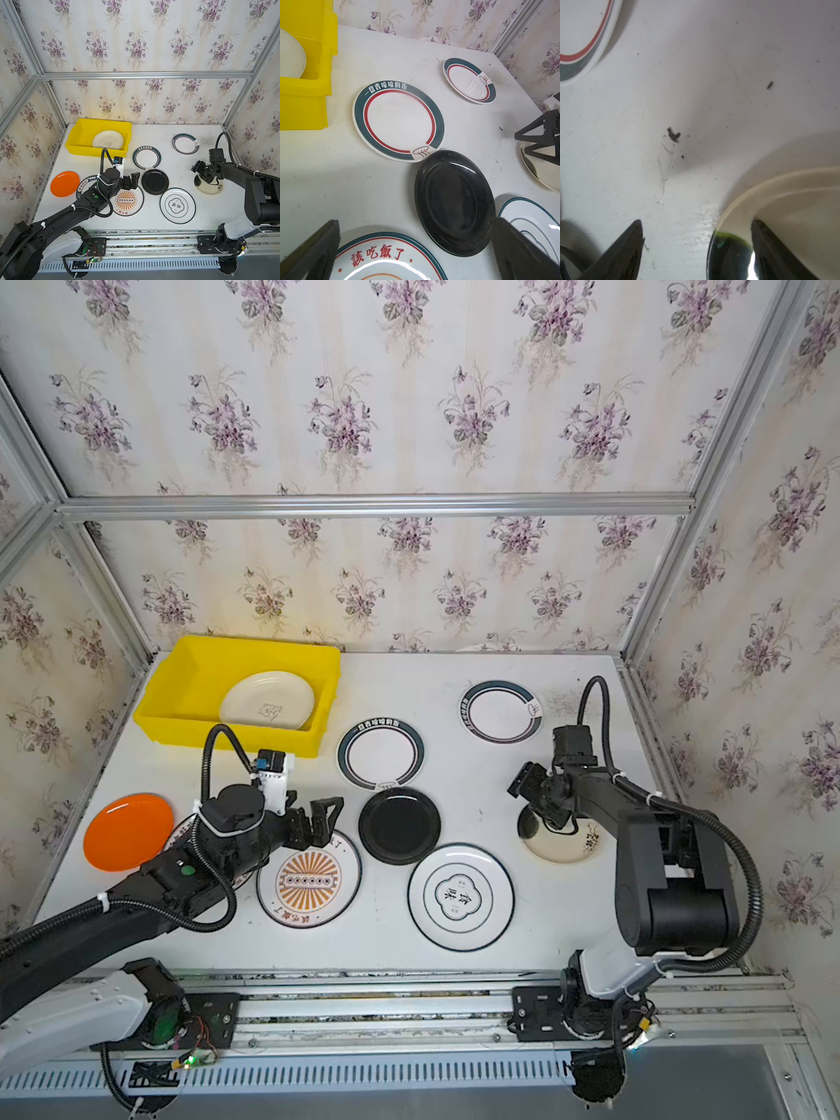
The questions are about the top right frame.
- gripper has to go left to reach the cream plate at (832, 206)?
- no
- In the gripper frame, how far must I translate up or down so I'm aligned with the cream plate at (832, 206)?
- Moving 0.022 meters up aligns it.
- From where this photo was taken, how far away is the cream plate at (832, 206)?
- 0.081 meters from the camera.
